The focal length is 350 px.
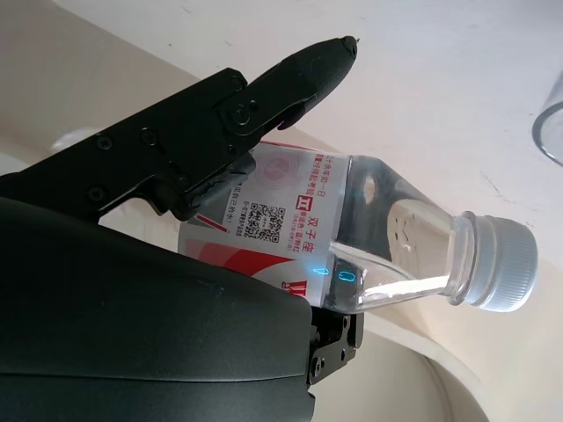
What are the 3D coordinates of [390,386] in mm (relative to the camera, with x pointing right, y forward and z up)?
(182, 616, -313)

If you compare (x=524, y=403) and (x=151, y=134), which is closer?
(x=151, y=134)

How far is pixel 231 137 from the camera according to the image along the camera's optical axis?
8.6 centimetres

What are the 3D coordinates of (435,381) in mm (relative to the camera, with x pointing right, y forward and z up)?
(261, 613, -304)

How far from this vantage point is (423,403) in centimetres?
61.7

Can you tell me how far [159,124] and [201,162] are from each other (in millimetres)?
12

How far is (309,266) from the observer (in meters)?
0.098

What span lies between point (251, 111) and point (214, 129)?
0.42 inches

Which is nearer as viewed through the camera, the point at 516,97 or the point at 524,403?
the point at 516,97

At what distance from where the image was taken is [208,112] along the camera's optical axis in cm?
8.4

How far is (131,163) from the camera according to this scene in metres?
0.075

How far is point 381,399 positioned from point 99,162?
68.0 cm

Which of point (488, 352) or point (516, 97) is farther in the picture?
point (488, 352)

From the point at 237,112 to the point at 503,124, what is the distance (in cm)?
26.7

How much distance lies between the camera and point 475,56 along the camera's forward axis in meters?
0.225

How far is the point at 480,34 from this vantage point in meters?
0.209

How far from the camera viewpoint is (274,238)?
0.099 meters

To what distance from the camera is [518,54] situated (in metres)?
0.213

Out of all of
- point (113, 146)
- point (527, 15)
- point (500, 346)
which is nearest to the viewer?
point (113, 146)

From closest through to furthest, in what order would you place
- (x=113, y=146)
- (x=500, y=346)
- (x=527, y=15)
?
(x=113, y=146)
(x=527, y=15)
(x=500, y=346)

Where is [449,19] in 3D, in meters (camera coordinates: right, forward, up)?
(0.097, 0.207, 0.116)
